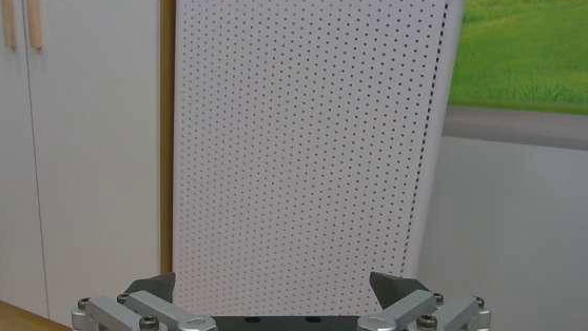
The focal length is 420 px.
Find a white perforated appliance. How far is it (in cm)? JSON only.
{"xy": [317, 46], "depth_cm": 76.4}
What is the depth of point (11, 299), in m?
1.299
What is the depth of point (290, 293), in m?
0.905
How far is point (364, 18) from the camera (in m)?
0.721
